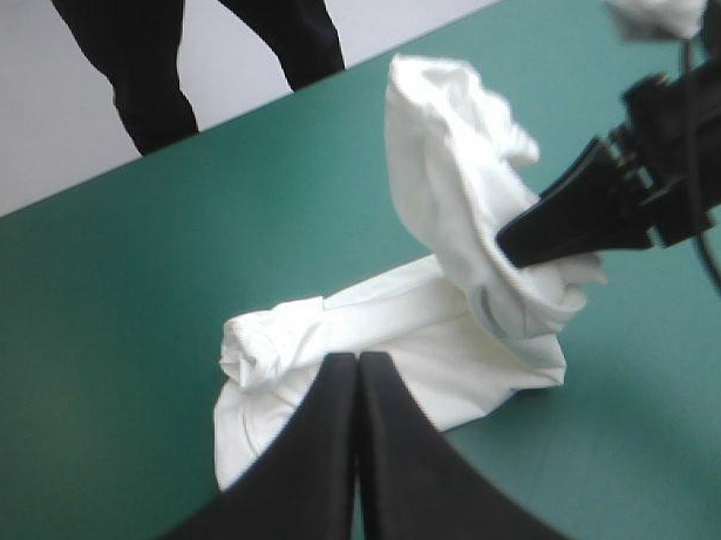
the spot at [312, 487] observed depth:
7.2 centimeters
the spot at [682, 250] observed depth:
51.0 centimeters
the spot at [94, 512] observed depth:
46.6 centimeters
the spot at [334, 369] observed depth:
10.7 centimeters
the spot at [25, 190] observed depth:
168.7 centimeters
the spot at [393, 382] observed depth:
10.2 centimeters
